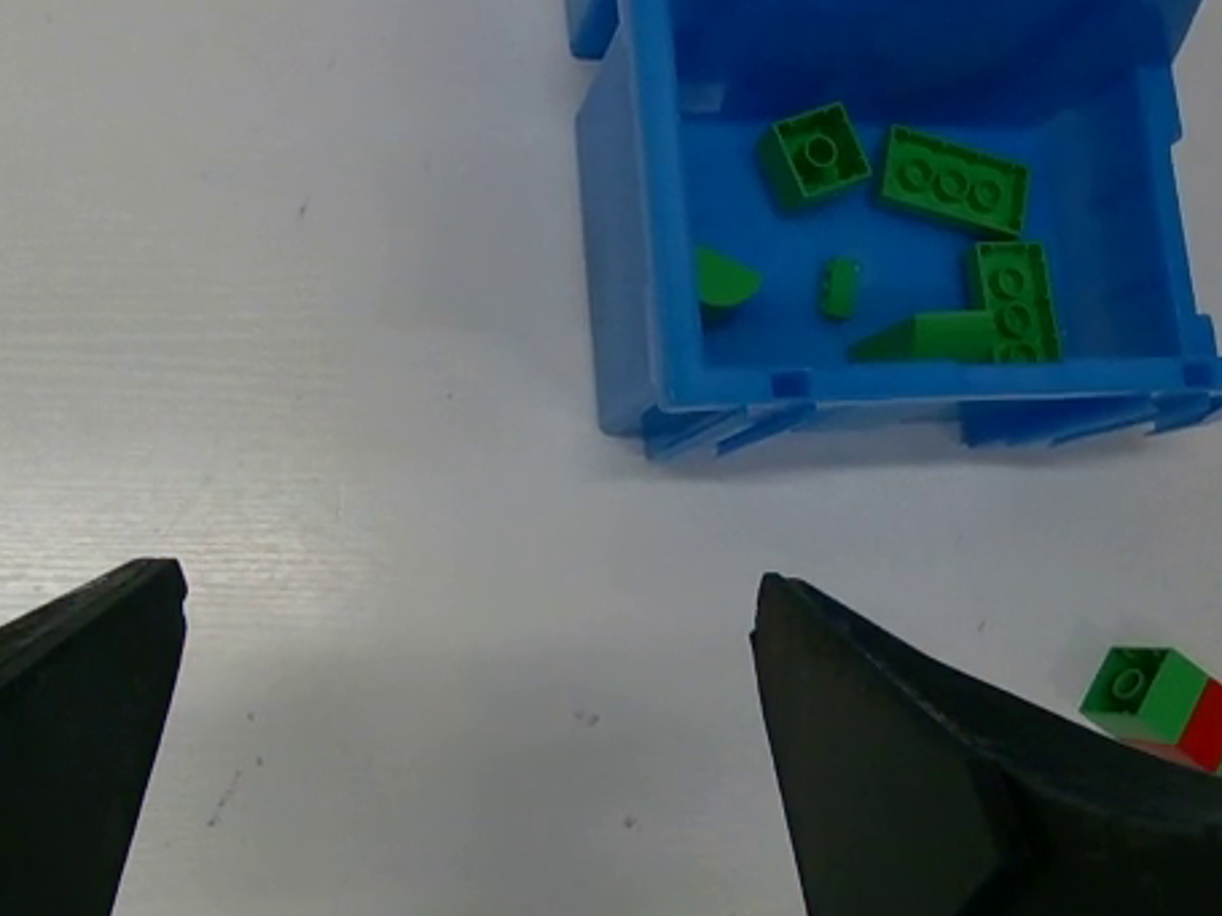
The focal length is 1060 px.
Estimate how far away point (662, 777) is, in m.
0.382
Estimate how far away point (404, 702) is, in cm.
36.9
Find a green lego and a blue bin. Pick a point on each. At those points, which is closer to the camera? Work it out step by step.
Green lego: pixel (944, 181), depth ≈ 42.3 cm
Blue bin: pixel (1027, 47), depth ≈ 38.1 cm
Compare the depths: 38.1 < 42.3
Closer: blue bin
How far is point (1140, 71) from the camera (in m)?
0.399
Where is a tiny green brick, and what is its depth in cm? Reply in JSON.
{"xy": [841, 275], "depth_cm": 41.0}
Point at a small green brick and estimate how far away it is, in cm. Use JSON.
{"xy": [1145, 691], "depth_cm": 39.5}
